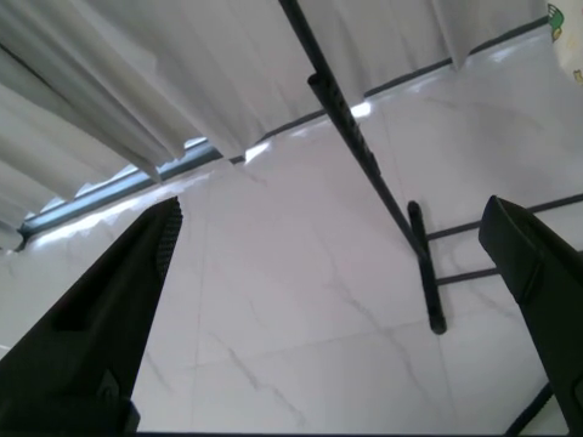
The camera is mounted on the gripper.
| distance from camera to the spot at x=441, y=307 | 1.06 m |
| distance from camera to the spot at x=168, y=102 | 1.52 m |
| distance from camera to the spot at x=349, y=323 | 1.17 m |
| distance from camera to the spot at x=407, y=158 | 1.36 m |
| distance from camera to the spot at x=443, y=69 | 1.46 m |
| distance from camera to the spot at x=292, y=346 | 1.22 m |
